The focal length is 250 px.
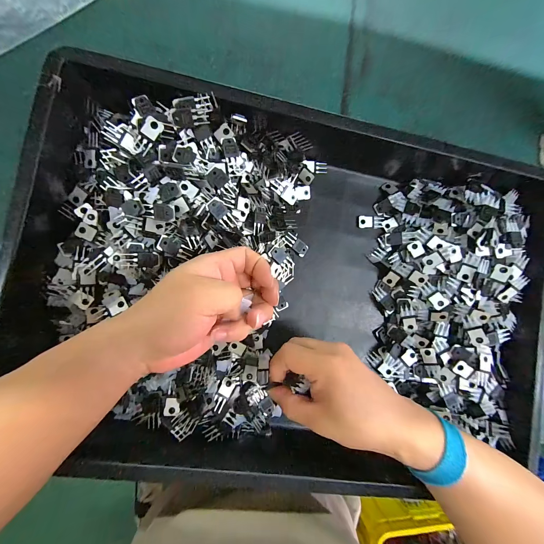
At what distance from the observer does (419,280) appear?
30.0 centimetres

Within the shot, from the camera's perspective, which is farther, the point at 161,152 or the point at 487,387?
the point at 487,387

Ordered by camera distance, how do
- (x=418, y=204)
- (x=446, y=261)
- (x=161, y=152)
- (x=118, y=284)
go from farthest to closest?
1. (x=418, y=204)
2. (x=446, y=261)
3. (x=118, y=284)
4. (x=161, y=152)

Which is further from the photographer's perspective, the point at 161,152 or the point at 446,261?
the point at 446,261

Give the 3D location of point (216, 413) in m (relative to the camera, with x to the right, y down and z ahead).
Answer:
(-0.059, 0.151, 0.266)

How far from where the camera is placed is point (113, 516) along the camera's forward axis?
1.253ft

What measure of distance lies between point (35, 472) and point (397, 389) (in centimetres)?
35.0

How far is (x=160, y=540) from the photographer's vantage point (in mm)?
241

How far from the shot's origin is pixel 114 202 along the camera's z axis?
24.0 cm

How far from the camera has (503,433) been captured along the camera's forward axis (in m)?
0.292

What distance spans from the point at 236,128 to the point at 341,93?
17.4cm

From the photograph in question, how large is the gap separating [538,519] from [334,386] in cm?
20.5

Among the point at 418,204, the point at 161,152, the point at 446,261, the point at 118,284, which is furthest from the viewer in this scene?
the point at 418,204

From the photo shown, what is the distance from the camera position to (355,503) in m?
0.403

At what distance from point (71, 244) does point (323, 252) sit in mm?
277

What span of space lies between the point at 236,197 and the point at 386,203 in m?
0.194

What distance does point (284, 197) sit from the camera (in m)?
0.300

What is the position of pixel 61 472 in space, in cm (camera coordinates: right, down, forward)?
(-17.4, 16.6, 20.6)

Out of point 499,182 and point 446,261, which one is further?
point 499,182

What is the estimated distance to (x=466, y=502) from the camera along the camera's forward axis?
220 millimetres

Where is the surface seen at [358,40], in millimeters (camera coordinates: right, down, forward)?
(119, -318, 342)

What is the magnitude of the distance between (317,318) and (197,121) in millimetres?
249

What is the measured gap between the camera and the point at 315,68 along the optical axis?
1.100 ft
